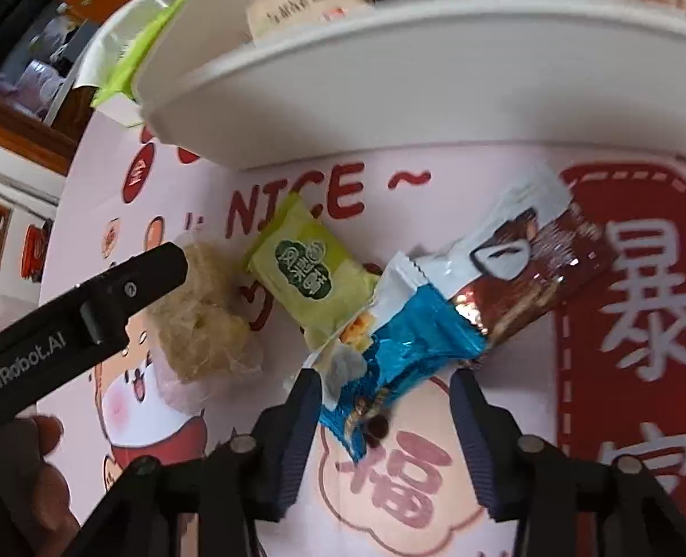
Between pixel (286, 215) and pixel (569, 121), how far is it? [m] 0.137 metres
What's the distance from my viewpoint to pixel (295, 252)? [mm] 160 millimetres
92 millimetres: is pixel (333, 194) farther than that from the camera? yes
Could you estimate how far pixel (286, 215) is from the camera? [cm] 16.9 centimetres
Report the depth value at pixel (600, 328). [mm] 110 millimetres
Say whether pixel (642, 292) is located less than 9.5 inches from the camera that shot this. yes
